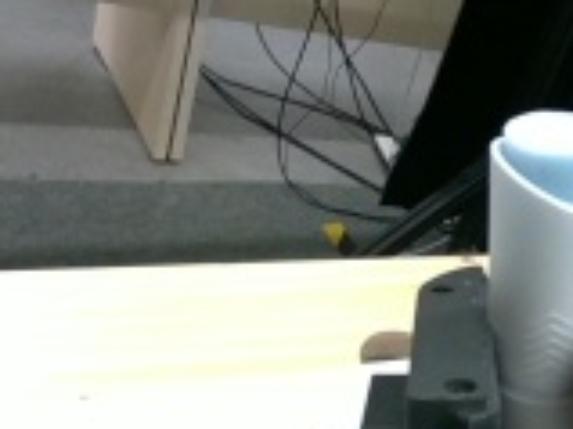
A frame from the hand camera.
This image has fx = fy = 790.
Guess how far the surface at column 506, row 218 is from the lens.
8.6 centimetres
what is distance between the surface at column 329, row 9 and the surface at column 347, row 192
42.3 centimetres
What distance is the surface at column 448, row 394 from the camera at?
7.7 centimetres
